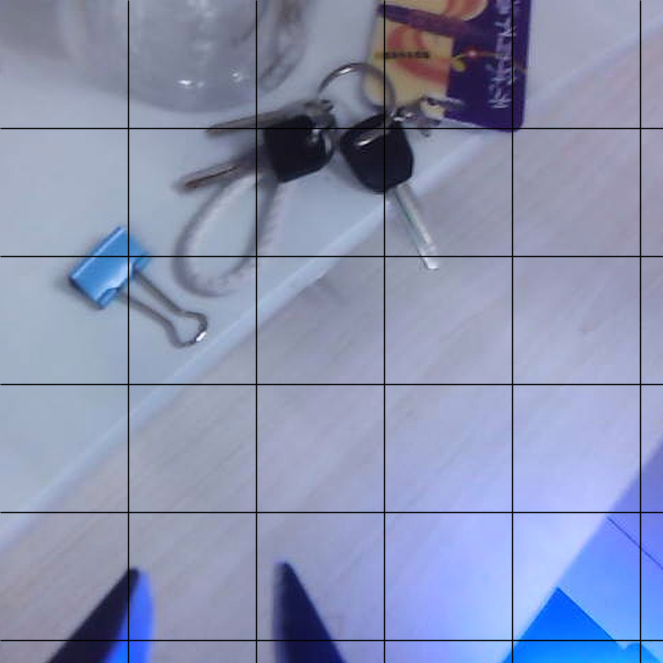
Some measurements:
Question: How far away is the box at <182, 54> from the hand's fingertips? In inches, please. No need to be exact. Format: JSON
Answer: {"result_in": 9}

